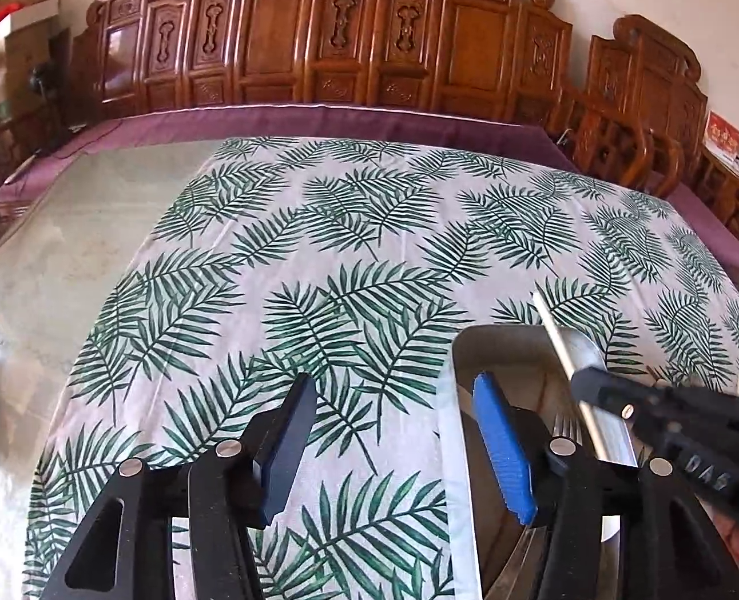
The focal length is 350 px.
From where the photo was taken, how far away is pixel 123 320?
0.920 ft

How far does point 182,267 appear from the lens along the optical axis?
33.2 cm

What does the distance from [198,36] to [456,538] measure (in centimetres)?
150.8

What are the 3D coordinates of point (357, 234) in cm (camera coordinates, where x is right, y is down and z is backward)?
(-1.4, -7.2, -38.3)

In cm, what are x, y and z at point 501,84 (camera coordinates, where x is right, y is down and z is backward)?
(44.7, -75.0, -99.0)

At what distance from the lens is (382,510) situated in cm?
19.7

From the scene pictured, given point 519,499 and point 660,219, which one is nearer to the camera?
point 519,499

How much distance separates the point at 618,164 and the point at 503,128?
431mm

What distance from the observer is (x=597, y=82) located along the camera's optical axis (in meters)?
0.93

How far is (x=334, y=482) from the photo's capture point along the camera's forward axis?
0.682 feet

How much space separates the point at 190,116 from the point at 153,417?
3.657 ft

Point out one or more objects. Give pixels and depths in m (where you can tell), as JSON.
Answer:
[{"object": "counter", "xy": [111, 246], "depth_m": 0.350}, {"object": "tray", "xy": [457, 360]}, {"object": "leaf-print cloth", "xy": [312, 246], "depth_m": 0.366}]

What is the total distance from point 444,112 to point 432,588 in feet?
4.10

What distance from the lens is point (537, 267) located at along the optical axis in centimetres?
36.9

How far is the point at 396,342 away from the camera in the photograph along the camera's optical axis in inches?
11.35

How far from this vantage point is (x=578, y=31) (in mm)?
849

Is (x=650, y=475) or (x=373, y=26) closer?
(x=650, y=475)

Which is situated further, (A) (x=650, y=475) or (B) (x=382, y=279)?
(B) (x=382, y=279)
